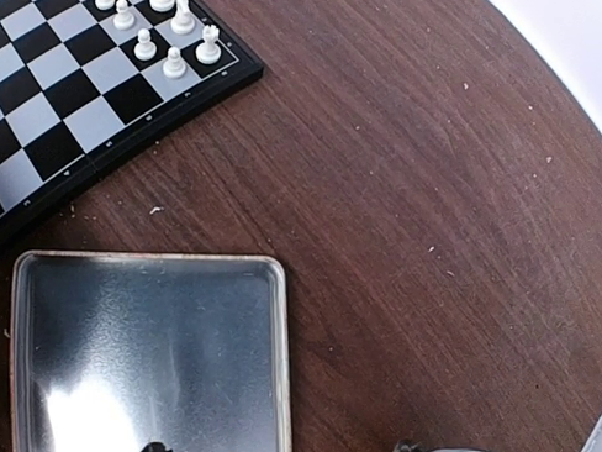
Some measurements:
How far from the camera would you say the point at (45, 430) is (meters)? Looks like 0.197 meters.
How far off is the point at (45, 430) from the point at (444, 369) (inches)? I get 10.6 inches.
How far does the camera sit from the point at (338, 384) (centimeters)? Roughly 25.4 centimeters.
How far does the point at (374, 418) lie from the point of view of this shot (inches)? It's about 10.0 inches away.
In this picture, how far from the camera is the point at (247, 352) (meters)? 0.245 meters from the camera.
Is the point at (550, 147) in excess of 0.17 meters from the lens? yes
